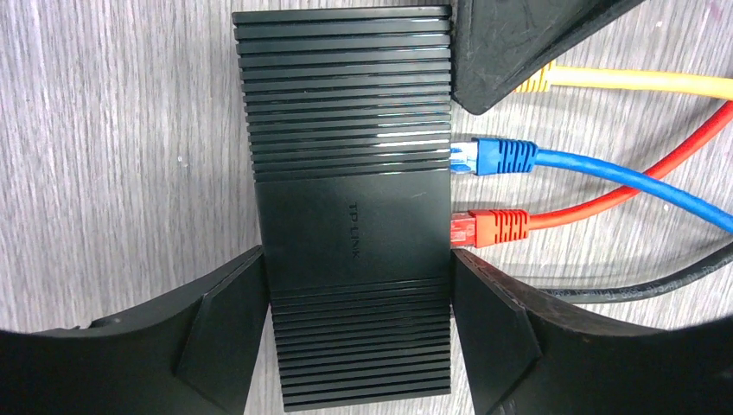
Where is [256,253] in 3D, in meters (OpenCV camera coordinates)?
(-0.039, 0.016, 0.131)

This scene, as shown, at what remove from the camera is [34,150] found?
0.14 m

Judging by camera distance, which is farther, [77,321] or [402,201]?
[77,321]

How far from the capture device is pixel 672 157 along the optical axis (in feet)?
0.50

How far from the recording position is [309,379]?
0.453 ft

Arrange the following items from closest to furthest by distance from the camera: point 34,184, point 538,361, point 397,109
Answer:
1. point 538,361
2. point 397,109
3. point 34,184

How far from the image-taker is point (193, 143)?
0.457 feet

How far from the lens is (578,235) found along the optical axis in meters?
0.16

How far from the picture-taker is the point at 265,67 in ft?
0.36

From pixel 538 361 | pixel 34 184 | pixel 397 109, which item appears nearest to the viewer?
pixel 538 361

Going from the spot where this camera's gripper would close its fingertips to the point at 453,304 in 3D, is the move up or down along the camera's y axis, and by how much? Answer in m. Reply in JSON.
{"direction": "down", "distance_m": 0.019}

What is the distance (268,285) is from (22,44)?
118 millimetres

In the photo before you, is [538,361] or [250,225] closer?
[538,361]

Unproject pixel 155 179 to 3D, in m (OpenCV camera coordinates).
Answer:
(-0.080, -0.011, 0.141)

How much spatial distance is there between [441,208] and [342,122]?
0.143 feet

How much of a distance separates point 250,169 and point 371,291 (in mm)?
65

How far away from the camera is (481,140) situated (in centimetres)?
13.3

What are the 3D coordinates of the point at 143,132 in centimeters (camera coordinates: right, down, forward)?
(-8.2, -2.8, 13.7)

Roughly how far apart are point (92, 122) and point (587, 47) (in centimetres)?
18.8

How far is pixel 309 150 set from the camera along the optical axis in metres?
0.12

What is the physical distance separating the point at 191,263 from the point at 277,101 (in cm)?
7.9

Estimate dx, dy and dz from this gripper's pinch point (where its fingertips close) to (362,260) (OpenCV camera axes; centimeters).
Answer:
(0.2, 0.0, -2.0)

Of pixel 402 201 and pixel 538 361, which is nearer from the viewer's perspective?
pixel 538 361

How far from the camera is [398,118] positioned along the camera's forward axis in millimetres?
117

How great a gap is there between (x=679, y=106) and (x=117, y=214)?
23.1 cm

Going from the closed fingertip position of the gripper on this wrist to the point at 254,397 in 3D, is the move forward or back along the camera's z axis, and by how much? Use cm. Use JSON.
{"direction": "forward", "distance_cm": 1.9}

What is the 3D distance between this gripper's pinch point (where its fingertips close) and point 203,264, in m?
0.06
